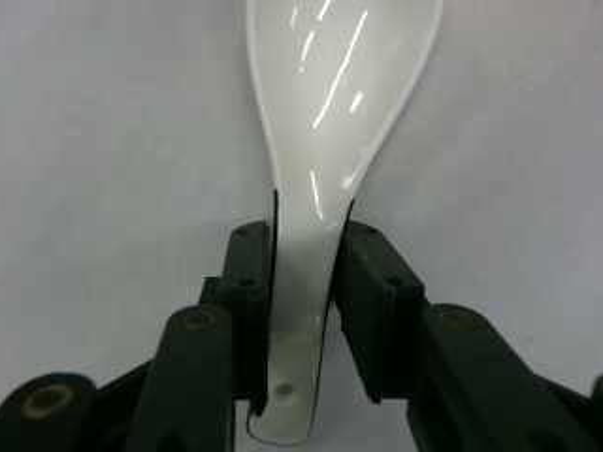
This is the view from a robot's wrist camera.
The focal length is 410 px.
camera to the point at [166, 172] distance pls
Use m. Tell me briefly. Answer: Looks like 0.102 metres.
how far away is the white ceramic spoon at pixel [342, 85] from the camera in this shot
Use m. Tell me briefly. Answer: 0.088 metres.
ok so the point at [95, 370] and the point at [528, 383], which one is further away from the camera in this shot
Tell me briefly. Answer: My answer is the point at [95, 370].
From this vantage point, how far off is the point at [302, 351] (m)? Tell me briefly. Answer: 0.093 metres, roughly.
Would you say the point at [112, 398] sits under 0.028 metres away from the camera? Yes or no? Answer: no
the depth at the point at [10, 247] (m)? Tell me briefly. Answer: It's 0.100 metres away.
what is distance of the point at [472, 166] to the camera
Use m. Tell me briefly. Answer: Looks like 0.110 metres.
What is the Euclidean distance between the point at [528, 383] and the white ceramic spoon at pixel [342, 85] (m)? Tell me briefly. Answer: I get 0.063 metres.
